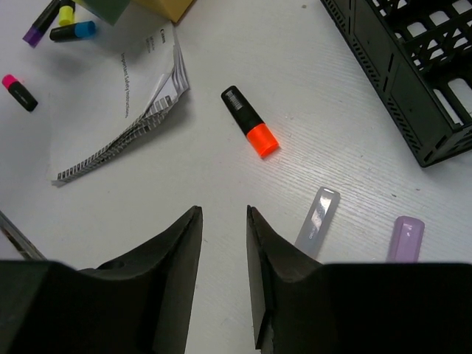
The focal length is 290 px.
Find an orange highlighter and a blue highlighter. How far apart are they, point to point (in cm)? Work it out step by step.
Orange highlighter: pixel (246, 117), depth ≈ 34.7 cm
Blue highlighter: pixel (84, 29), depth ≈ 49.9 cm
Difference in the image plane ≈ 33.5 cm
Depth difference = 49.9 - 34.7 = 15.2 cm
Straight-line distance = sqrt(difference in the image plane^2 + depth difference^2) = sqrt(33.5^2 + 15.2^2) = 36.8 cm
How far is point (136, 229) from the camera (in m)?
0.380
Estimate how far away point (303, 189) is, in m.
0.319
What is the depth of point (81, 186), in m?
0.432
